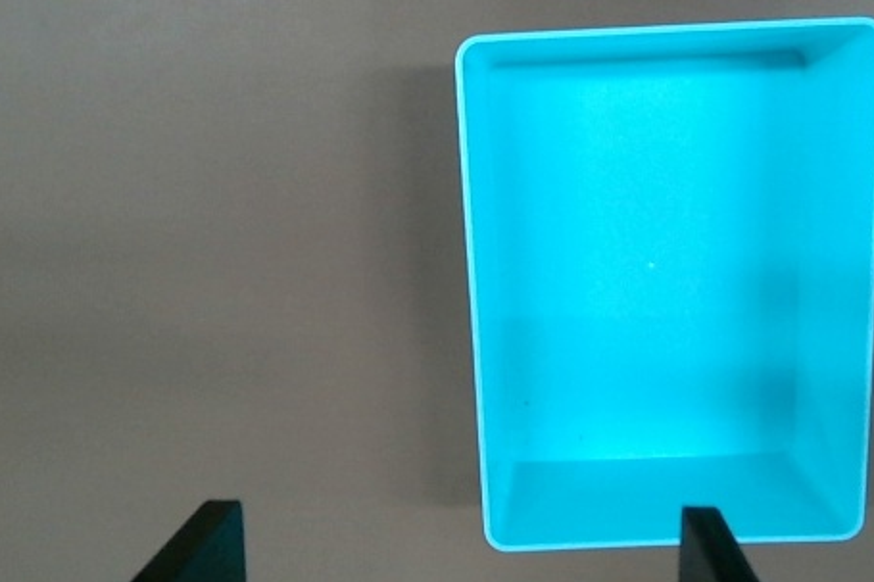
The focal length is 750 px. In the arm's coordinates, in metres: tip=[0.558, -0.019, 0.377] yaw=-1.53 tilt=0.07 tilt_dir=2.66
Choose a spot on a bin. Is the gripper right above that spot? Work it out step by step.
Bin: pixel (667, 264)
Going straight down, the gripper lands at: (514, 240)
Error right in the picture ≈ 0.111 m
Error up in the picture ≈ -0.019 m
Picture right, in the arm's axes = (cos(yaw), sin(yaw)) = (cos(-1.53), sin(-1.53)) = (0.041, -0.999)
Picture up, in the arm's axes = (-sin(yaw), cos(yaw)) = (0.999, 0.041)
Move = error right · picture right + error up · picture up = 0.111 · (0.041, -0.999) + (-0.019) · (0.999, 0.041) = (-0.014, -0.112) m
New position = tip + move = (0.558, -0.019) + (-0.014, -0.112) = (0.544, -0.131) m
Distance to move = √((-0.014)² + (-0.112)²) = 0.113 m
Lined up (within 0.02 m)? 0.113 ≥ 0.02, so no
